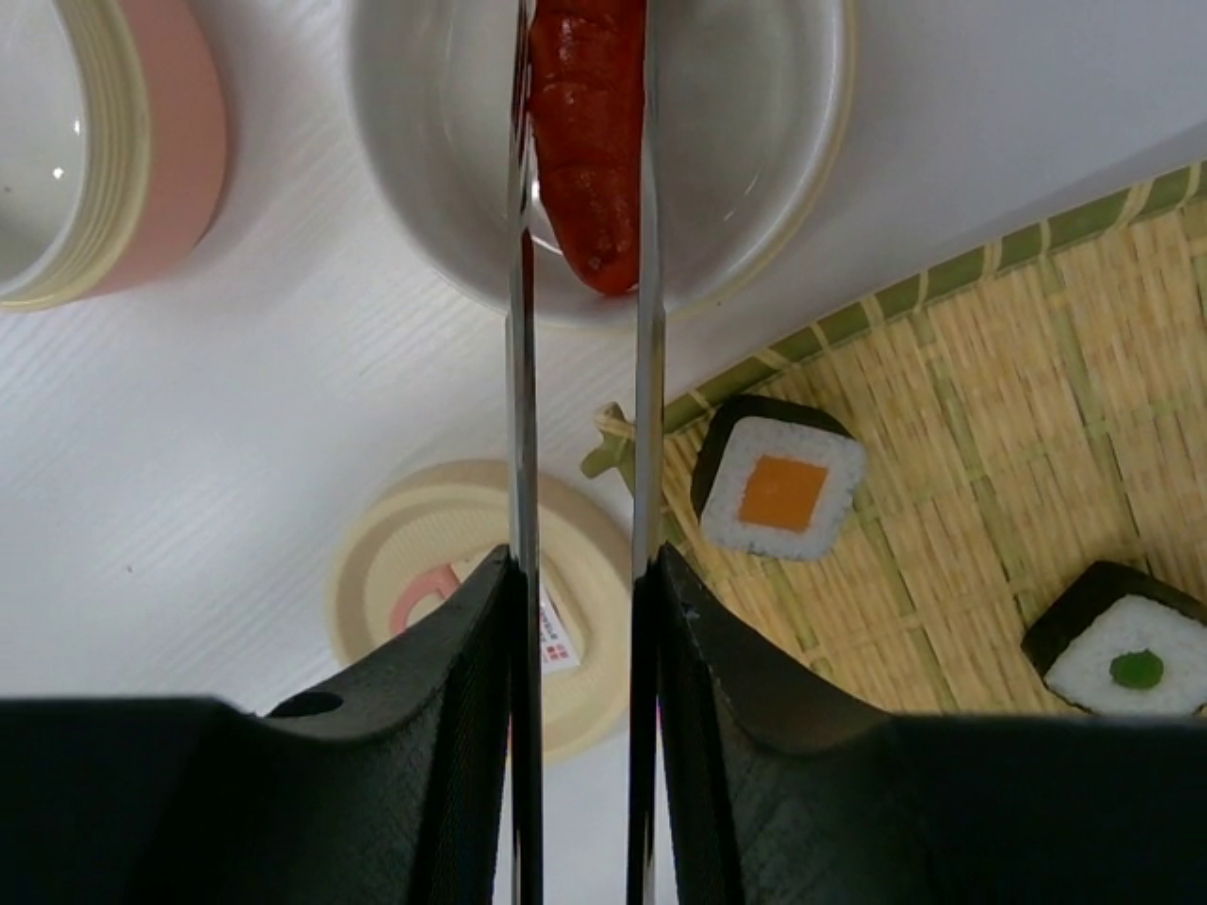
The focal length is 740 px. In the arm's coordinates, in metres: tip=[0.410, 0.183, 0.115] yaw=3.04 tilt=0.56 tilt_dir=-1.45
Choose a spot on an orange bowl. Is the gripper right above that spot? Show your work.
Orange bowl: at (793, 170)
Going straight down, the gripper lands at: (620, 453)
Error right in the picture ≈ 0.041 m
Error up in the picture ≈ 0.078 m
Picture right, in the arm's axes = (cos(yaw), sin(yaw)) = (cos(3.04), sin(3.04)) = (-0.995, 0.101)
Picture up, in the arm's axes = (-sin(yaw), cos(yaw)) = (-0.101, -0.995)
Move = error right × picture right + error up × picture up = 0.041 × (-0.995, 0.101) + 0.078 × (-0.101, -0.995) = (-0.049, -0.073) m
Goal = tip + move = (0.410, 0.183) + (-0.049, -0.073) = (0.361, 0.110) m
Length of the move = √((-0.049)² + (-0.073)²) = 0.088 m
Lined up (within 0.02 m)? 0.088 ≥ 0.02, so no
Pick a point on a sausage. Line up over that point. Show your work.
Sausage: at (589, 132)
Going straight down, the gripper lands at: (620, 453)
Error right in the picture ≈ -0.004 m
Error up in the picture ≈ 0.082 m
Picture right, in the arm's axes = (cos(yaw), sin(yaw)) = (cos(3.04), sin(3.04)) = (-0.995, 0.101)
Picture up, in the arm's axes = (-sin(yaw), cos(yaw)) = (-0.101, -0.995)
Move = error right × picture right + error up × picture up = -0.004 × (-0.995, 0.101) + 0.082 × (-0.101, -0.995) = (-0.004, -0.082) m
Goal = tip + move = (0.410, 0.183) + (-0.004, -0.082) = (0.406, 0.101) m
Length of the move = √((-0.004)² + (-0.082)²) = 0.082 m
Lined up before moving (within 0.02 m)? 0.082 ≥ 0.02, so no
